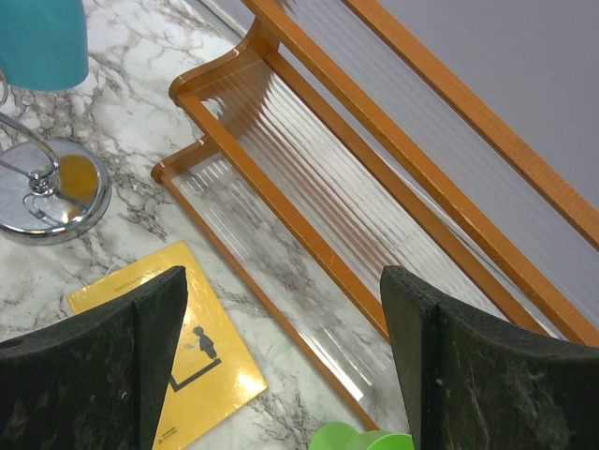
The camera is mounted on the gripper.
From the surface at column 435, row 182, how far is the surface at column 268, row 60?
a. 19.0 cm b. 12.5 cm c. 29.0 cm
c
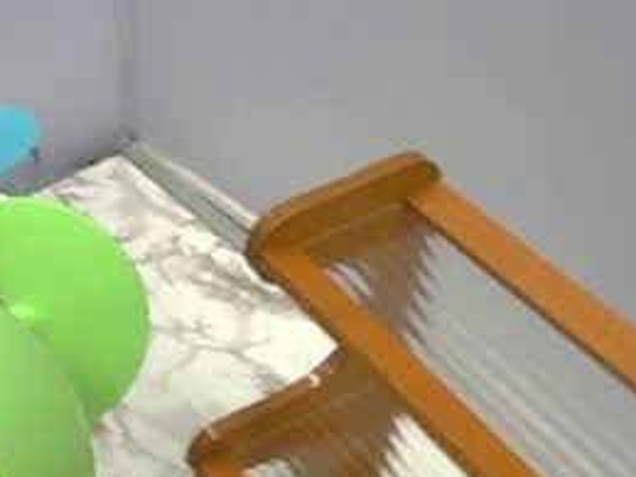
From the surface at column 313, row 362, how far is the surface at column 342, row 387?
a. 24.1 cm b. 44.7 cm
a
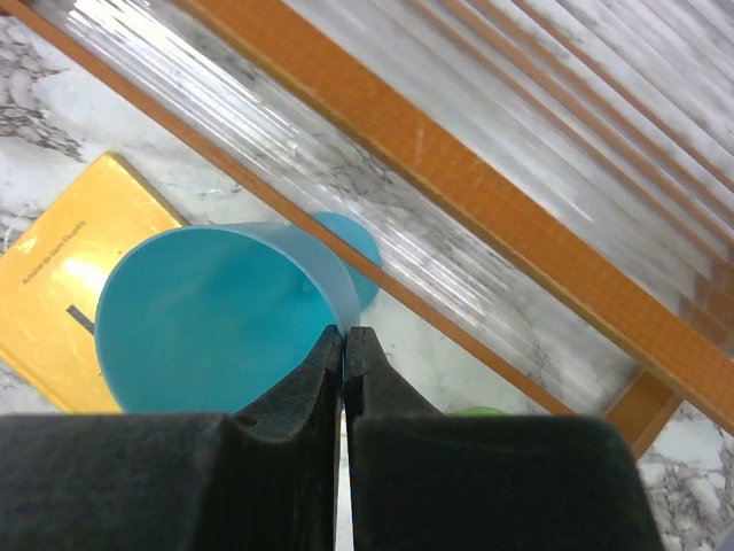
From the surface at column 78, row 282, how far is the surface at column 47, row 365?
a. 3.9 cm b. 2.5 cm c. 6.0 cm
c
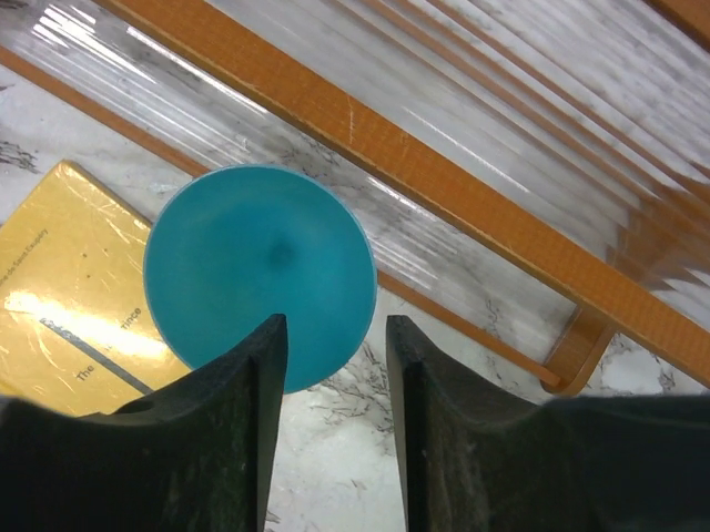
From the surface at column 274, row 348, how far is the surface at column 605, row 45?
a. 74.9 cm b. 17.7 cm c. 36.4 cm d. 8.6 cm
c
